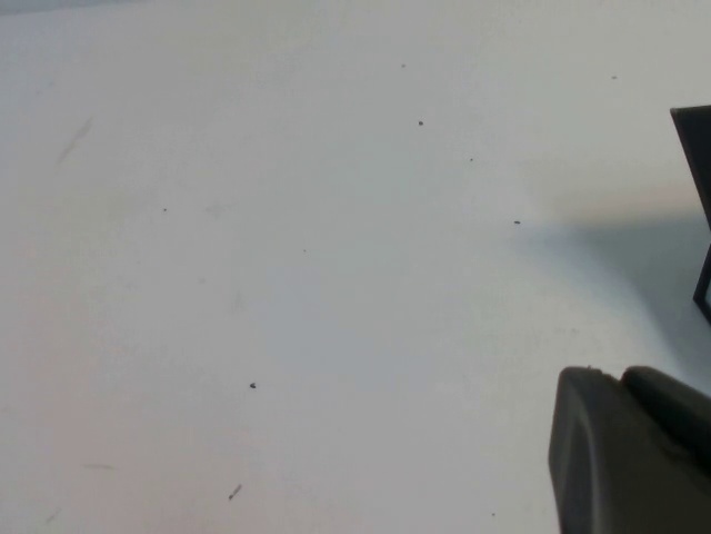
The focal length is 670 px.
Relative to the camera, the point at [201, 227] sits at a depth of 34.3 centimeters.
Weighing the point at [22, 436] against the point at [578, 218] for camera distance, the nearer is the point at [22, 436].
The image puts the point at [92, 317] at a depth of 31.0 centimeters.
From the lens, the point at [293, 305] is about 29.9 centimeters away.
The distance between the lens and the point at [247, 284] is 31.1 centimeters.
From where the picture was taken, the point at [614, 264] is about 29.0 centimeters away.
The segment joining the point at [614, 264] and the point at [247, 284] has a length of 16.3 centimeters.
